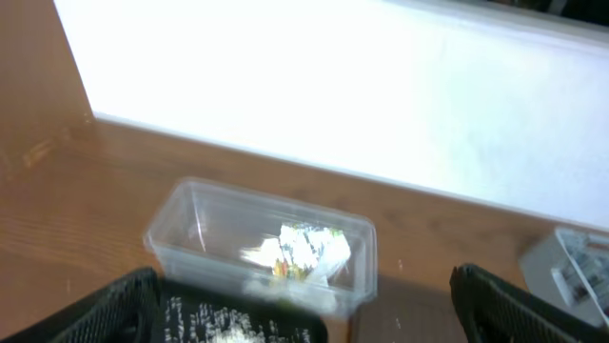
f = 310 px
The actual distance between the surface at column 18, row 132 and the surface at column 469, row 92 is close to 85.5 cm.
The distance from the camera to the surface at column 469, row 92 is 56.0 cm.
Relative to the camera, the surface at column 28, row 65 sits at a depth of 57.0 cm.
